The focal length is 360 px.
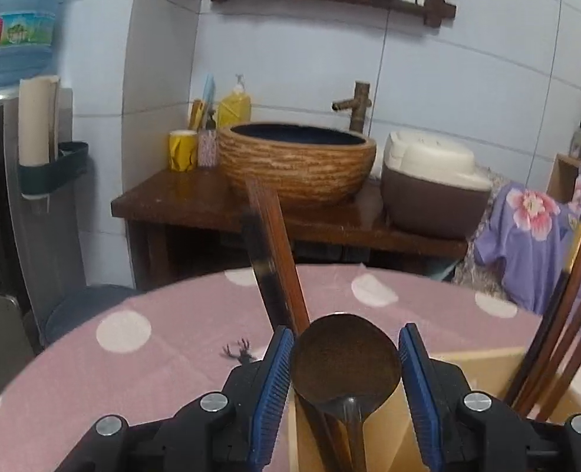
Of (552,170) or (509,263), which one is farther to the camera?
(552,170)

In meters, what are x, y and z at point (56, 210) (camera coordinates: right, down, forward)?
(-0.583, -0.063, 0.754)

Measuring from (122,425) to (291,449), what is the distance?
0.065m

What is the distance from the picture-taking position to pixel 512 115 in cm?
99.1

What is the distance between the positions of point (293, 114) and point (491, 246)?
70.9 centimetres

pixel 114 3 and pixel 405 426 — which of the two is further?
pixel 114 3

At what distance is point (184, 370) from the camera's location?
0.339 metres

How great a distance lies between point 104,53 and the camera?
2.233 feet

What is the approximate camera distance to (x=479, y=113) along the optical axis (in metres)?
1.009

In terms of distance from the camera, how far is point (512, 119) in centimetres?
99.7

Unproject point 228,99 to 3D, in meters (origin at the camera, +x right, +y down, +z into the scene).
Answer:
(-0.196, -0.406, 1.021)

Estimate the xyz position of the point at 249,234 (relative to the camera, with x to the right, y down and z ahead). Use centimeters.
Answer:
(-1.5, -0.1, 13.5)

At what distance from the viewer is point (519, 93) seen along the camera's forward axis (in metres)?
0.956

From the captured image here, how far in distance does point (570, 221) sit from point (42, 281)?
126.4 centimetres

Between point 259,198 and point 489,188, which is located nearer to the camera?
point 259,198

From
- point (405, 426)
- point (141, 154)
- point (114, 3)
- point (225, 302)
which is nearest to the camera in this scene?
point (405, 426)

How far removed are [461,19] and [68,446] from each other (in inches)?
51.26

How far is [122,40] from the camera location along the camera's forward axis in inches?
26.26

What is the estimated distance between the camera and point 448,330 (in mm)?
420

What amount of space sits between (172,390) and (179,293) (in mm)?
167

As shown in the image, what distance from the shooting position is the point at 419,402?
0.083 metres

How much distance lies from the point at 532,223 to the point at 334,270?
467 mm

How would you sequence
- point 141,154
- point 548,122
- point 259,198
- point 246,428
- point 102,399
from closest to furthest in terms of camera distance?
1. point 246,428
2. point 259,198
3. point 102,399
4. point 141,154
5. point 548,122
